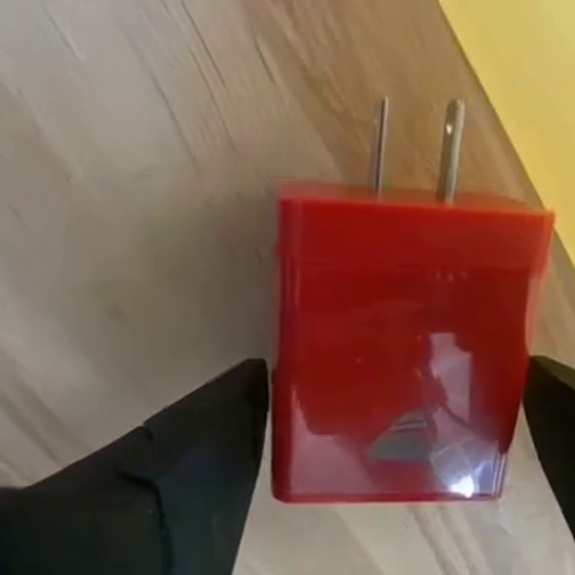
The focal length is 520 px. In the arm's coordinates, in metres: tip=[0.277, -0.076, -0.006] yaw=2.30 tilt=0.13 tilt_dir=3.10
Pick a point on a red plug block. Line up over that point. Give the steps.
Red plug block: pixel (406, 345)
Going straight down, the gripper lands at: (405, 375)
Offset right in the picture ≈ -0.004 m
Offset up in the picture ≈ 0.016 m
Picture right, in the arm's axes = (cos(yaw), sin(yaw)) = (cos(2.30), sin(2.30)) = (-0.666, 0.746)
Picture up, in the arm's axes = (-sin(yaw), cos(yaw)) = (-0.746, -0.666)
Move = offset right * picture right + offset up * picture up = -0.004 * (-0.666, 0.746) + 0.016 * (-0.746, -0.666) = (-0.009, -0.014) m
New position = tip + move = (0.277, -0.076) + (-0.009, -0.014) = (0.268, -0.090) m
Length of the move = sqrt((-0.009)^2 + (-0.014)^2) = 0.017 m
Lined up before the move (within 0.02 m)? 0.017 < 0.02, so yes
